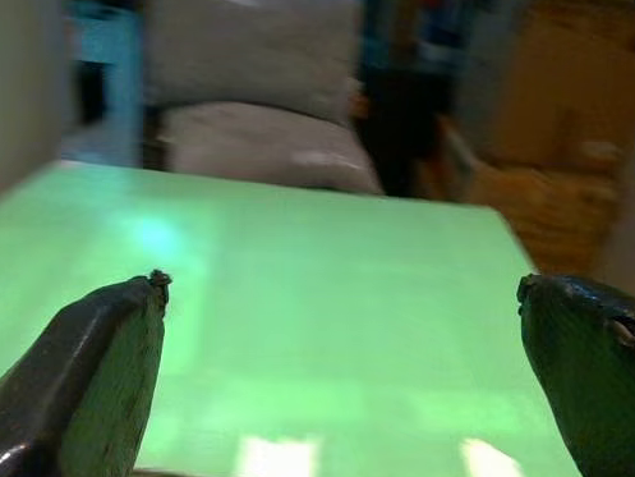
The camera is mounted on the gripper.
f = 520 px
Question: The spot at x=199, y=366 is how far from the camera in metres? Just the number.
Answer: 0.385

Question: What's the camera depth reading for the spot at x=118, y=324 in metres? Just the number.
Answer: 0.076

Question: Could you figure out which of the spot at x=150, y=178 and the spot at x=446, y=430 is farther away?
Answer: spot at x=150, y=178

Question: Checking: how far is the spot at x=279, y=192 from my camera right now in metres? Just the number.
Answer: 0.817

